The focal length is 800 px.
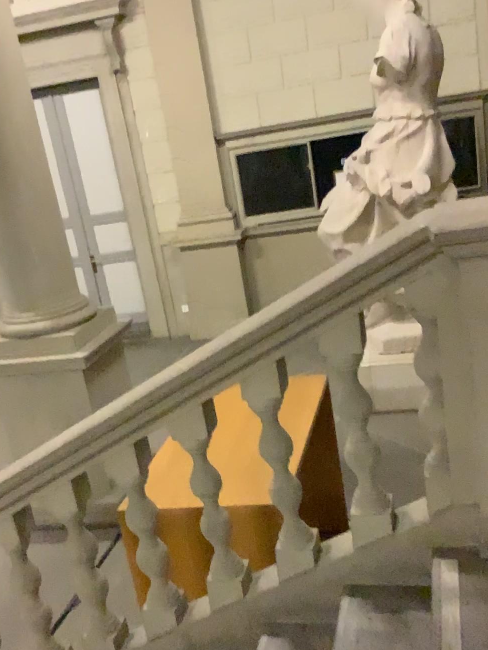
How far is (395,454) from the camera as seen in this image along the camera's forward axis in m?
2.52

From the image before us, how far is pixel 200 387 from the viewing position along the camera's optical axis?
253cm

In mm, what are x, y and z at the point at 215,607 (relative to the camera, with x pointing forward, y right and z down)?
(2853, -104, 1030)

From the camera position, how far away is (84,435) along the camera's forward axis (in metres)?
2.68

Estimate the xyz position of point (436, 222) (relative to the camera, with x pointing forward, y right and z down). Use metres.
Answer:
(2.21, 0.53, -0.28)

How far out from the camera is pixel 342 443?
255 cm

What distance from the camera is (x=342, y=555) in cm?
262

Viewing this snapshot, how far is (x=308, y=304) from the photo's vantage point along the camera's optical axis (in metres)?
2.38

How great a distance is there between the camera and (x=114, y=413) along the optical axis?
267 centimetres

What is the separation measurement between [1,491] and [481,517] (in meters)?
1.66

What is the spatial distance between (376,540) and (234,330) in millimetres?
828

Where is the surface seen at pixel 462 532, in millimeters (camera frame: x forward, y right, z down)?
(2449, 678, 645)

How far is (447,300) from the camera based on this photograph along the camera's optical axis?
2.26 meters

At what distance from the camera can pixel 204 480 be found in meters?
2.69

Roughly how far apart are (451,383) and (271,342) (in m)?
0.54
